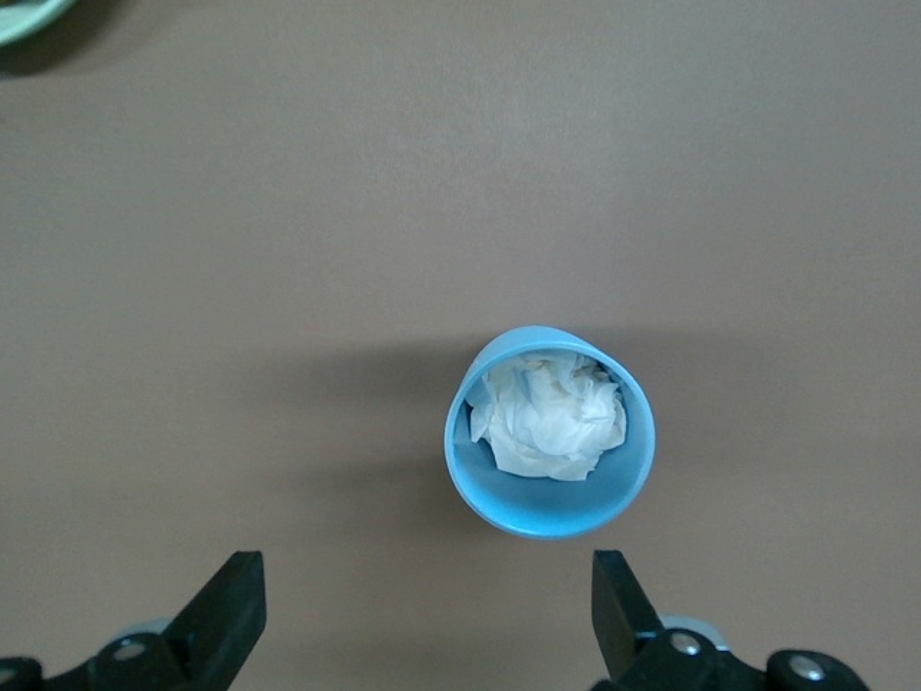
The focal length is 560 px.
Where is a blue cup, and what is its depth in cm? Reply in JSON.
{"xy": [533, 507], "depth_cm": 23.3}
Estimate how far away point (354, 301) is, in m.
0.302
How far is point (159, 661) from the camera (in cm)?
10.1
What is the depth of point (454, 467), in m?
0.214
